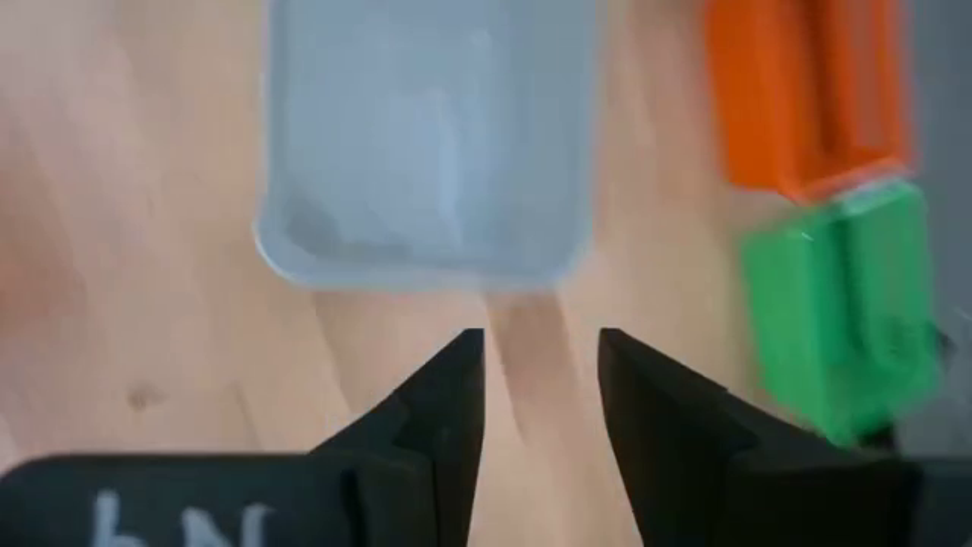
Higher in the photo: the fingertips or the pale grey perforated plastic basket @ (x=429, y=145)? the pale grey perforated plastic basket @ (x=429, y=145)
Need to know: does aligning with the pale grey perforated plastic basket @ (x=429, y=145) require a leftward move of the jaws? yes
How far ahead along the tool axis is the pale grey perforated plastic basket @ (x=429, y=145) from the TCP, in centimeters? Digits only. 19.1
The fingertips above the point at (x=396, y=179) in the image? no
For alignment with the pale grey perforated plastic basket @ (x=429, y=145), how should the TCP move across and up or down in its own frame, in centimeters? left 4.3, up 2.6
